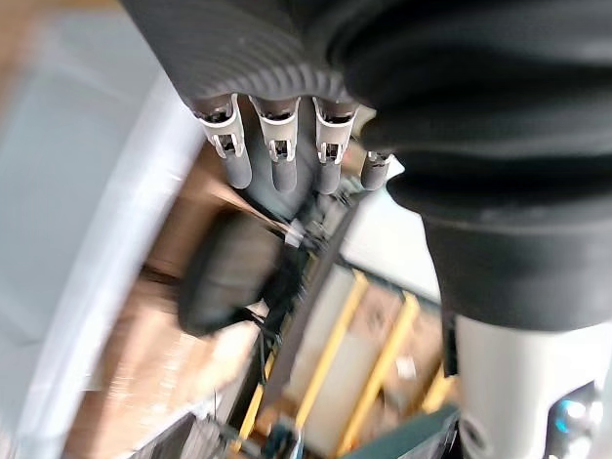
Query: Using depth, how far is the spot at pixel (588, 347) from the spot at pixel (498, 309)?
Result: roughly 19 millimetres
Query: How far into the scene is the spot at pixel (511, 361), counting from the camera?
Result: roughly 62 millimetres
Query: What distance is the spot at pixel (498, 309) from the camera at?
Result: roughly 61 millimetres
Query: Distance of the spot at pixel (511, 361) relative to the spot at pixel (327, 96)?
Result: roughly 85 millimetres
